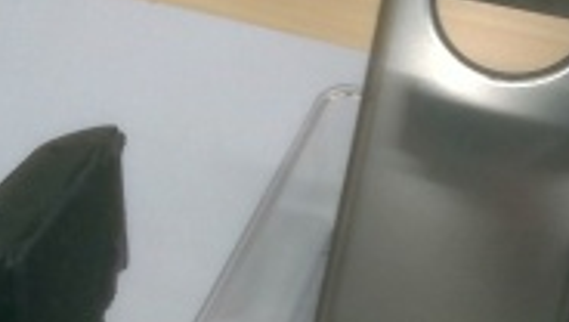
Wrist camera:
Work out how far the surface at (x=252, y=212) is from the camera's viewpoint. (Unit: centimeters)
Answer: ~28.9 cm
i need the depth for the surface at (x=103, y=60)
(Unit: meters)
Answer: ~0.366 m
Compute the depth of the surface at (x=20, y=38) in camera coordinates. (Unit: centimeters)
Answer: ~38.3 cm
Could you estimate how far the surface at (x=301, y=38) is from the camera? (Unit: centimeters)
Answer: ~37.0 cm
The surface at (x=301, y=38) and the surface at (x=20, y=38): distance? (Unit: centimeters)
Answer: ~16.1 cm
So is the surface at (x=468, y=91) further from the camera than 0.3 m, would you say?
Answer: no
